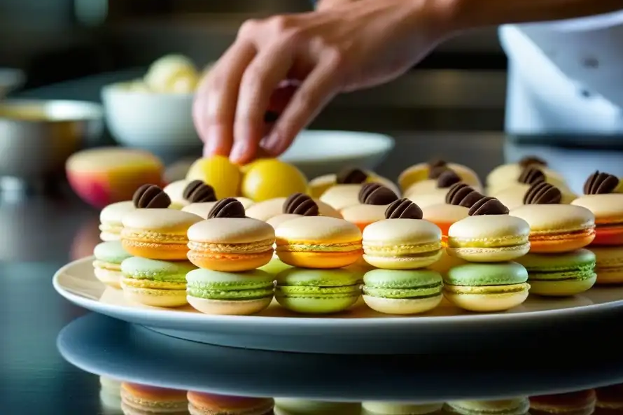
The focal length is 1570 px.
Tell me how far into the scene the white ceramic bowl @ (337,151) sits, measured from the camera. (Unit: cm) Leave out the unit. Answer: 141.3
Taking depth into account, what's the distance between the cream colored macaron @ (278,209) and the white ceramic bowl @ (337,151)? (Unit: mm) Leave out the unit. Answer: 518
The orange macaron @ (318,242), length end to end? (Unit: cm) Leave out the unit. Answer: 4.3
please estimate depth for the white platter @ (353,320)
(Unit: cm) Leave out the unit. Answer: 75.5
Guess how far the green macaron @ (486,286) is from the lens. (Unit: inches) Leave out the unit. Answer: 31.0
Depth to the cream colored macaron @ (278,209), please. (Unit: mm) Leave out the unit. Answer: 897
